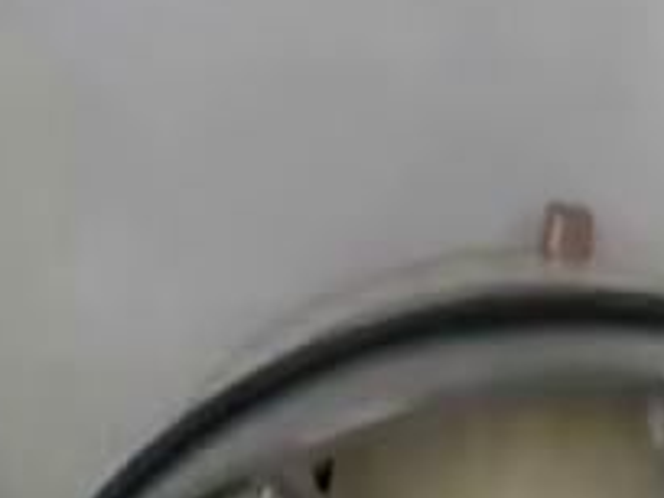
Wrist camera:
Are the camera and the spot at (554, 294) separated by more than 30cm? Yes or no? No
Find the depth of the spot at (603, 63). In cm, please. 39.4cm, roughly.
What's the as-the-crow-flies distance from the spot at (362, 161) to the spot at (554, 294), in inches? I get 8.0in.
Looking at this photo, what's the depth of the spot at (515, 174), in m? Roughly 0.399m from the viewpoint.
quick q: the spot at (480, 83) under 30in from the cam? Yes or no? Yes
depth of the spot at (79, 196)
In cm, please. It's 40.1cm away.
